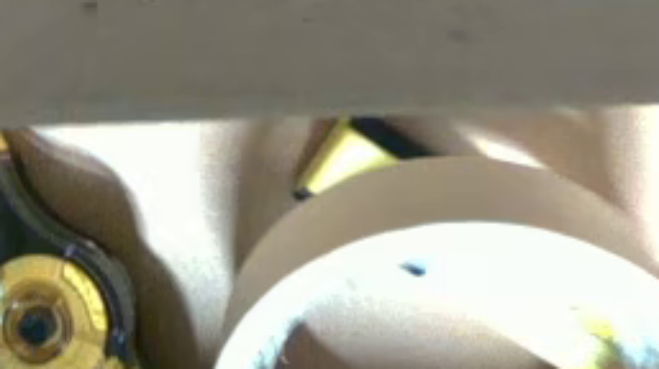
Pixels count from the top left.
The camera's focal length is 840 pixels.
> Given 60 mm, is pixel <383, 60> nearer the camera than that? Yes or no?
no
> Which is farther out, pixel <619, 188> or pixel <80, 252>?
pixel <619, 188>
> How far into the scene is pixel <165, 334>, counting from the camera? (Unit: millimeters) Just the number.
190
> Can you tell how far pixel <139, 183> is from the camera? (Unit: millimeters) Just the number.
181
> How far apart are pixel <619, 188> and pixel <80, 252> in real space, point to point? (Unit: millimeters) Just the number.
119
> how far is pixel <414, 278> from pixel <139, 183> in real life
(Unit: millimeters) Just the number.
65
